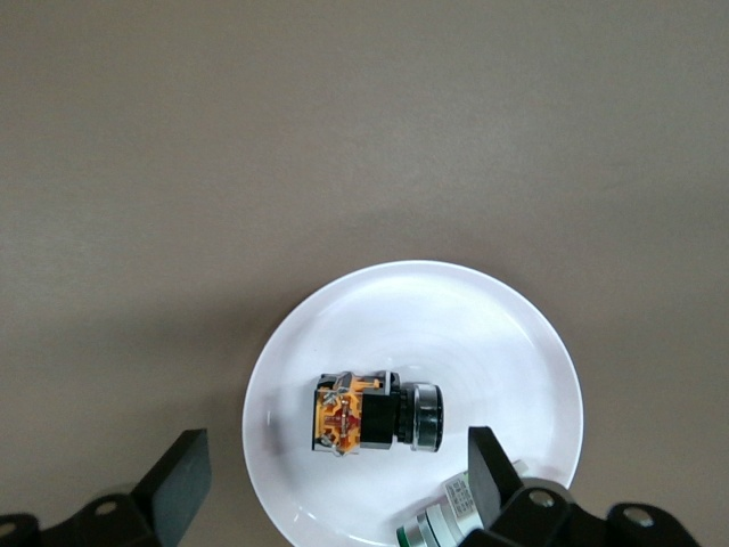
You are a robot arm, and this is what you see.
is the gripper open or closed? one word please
open
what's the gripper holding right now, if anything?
nothing between its fingers
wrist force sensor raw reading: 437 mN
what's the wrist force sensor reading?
the wrist force sensor reads 437 mN.
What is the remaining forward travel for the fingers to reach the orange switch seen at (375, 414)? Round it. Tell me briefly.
Approx. 6 cm.
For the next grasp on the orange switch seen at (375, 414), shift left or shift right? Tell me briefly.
I'd say right.
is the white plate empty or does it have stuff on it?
the plate has a couple of things on it.
